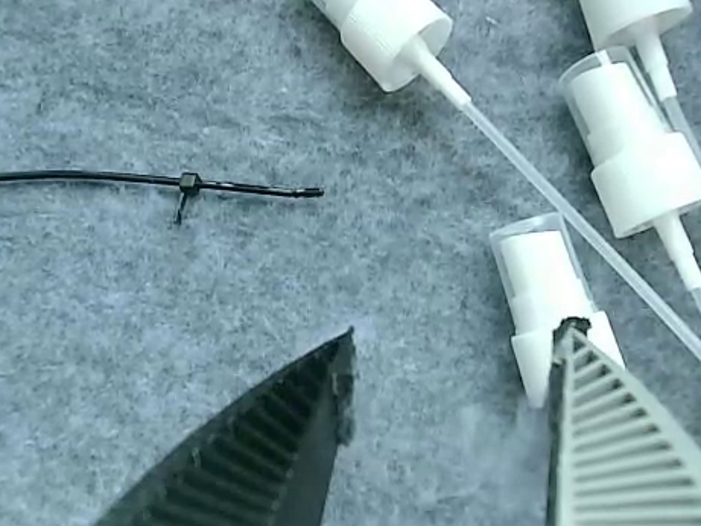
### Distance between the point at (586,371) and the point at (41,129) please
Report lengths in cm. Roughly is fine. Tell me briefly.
That's roughly 15 cm.

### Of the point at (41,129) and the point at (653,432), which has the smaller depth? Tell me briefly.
Closer: the point at (653,432)

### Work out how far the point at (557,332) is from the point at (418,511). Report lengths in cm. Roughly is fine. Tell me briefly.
Close to 6 cm.

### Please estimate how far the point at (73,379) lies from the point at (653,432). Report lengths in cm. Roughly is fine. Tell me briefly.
About 14 cm.

